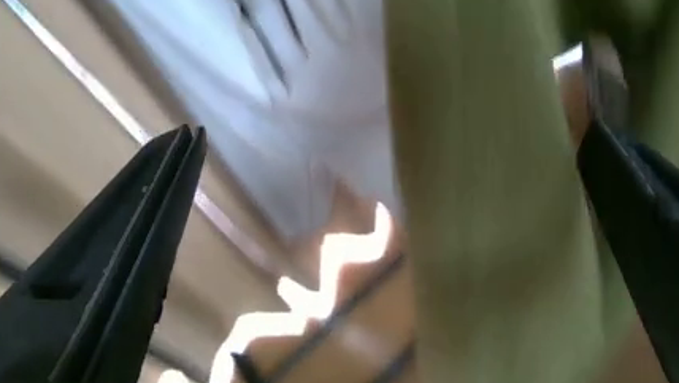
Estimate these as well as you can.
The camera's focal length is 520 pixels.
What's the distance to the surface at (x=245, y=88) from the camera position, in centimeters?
Maybe 56.1 cm.
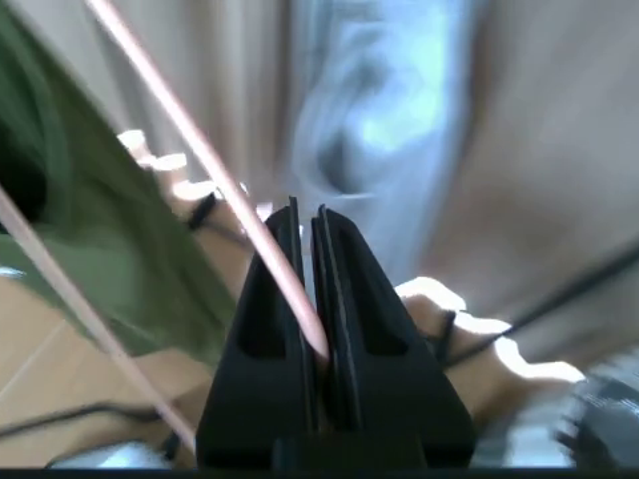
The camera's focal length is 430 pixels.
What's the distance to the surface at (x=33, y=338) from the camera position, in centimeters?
Maybe 107.4 cm.
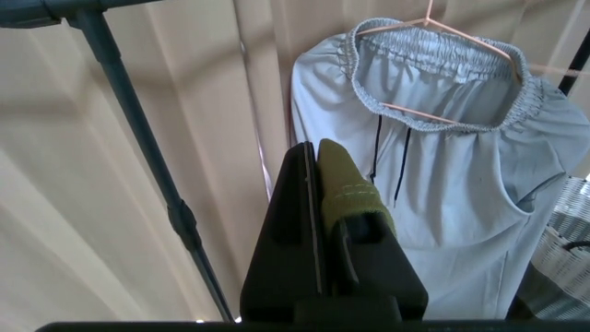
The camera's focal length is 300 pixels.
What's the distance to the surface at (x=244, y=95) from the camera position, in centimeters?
Maybe 47.7 cm.
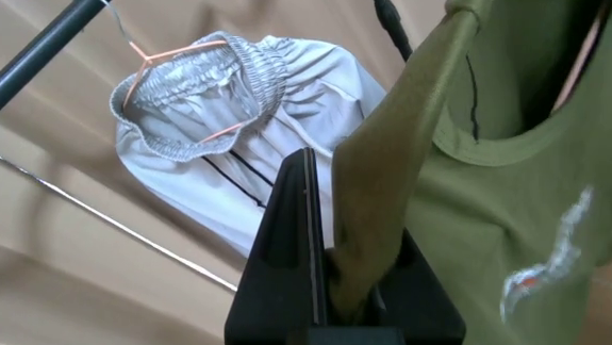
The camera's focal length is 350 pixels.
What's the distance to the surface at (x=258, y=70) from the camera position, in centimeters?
Maybe 34.0 cm.
